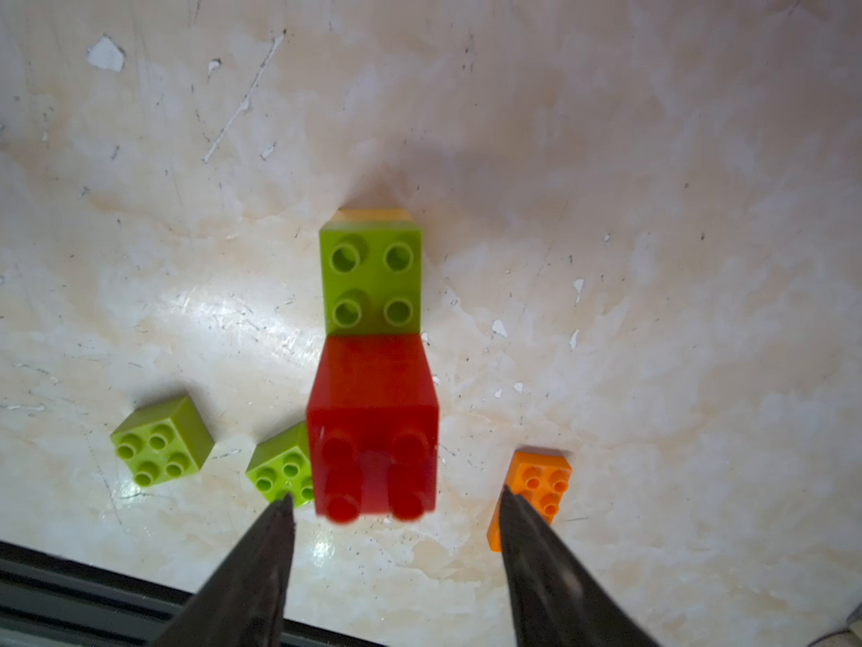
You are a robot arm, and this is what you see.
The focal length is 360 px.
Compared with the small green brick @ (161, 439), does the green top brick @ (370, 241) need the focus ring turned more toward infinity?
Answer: no
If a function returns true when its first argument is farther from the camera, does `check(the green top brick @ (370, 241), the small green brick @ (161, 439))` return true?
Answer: no
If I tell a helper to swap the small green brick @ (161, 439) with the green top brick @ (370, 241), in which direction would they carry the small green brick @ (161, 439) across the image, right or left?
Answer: right
